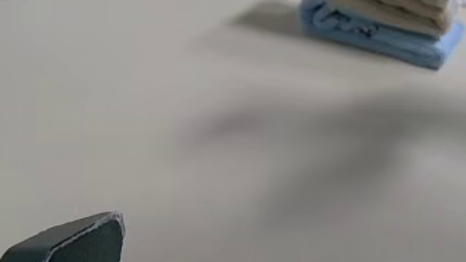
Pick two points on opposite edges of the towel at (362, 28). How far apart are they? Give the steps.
Actual size ≈ 15.0 cm
Opposite edges: (301, 16), (454, 47)
Apparent size = sqrt((454 - 301)^2 + (47 - 16)^2) = 156 px
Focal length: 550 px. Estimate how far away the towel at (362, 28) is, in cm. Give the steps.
Depth = focal length * actual size / apparent size = 550 * 15.0 / 156 = 52.9 cm
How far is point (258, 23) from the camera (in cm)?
56.0
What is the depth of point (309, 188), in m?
0.29
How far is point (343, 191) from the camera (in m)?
0.29
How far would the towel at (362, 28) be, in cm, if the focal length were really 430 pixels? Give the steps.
Depth = focal length * actual size / apparent size = 430 * 15.0 / 156 = 41.3 cm
